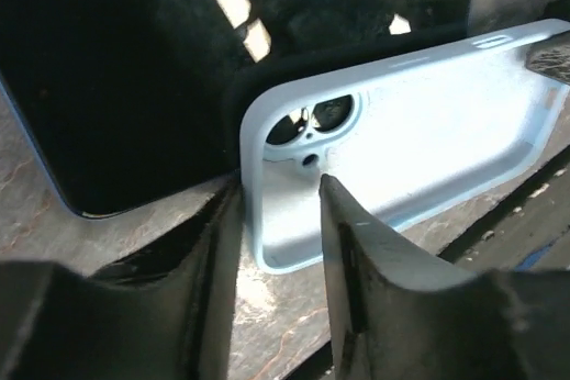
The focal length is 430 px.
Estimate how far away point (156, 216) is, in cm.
14.2
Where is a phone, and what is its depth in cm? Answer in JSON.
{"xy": [130, 54], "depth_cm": 11.1}
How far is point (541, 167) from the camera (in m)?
0.248
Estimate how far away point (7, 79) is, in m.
0.101
